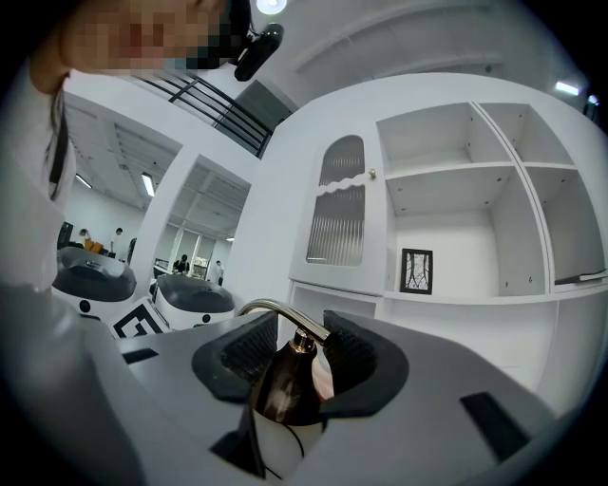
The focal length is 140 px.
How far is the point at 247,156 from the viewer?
1790 millimetres

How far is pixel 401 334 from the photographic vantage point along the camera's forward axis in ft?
0.20

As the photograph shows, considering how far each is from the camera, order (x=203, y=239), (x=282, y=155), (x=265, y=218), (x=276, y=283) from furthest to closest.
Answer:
(x=203, y=239)
(x=282, y=155)
(x=265, y=218)
(x=276, y=283)

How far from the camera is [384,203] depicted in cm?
34.9

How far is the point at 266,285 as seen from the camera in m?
0.97

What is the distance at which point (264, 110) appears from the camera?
3108 mm

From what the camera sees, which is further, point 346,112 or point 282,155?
point 282,155

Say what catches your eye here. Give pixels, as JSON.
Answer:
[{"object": "bronze cap", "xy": [286, 384]}]

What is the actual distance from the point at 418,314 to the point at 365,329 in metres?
0.53

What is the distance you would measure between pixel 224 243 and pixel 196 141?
532.1 centimetres

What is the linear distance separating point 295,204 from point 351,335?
3.370 feet

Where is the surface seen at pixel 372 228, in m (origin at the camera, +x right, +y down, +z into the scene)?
(0.177, -0.030, 0.351)

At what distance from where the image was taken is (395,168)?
608mm

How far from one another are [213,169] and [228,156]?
0.26 m

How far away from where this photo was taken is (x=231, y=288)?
1.30 m

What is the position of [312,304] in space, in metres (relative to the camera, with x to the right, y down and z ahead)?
(0.030, 0.252, 0.534)

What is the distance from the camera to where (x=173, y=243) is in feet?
15.38

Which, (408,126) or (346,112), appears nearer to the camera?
(408,126)
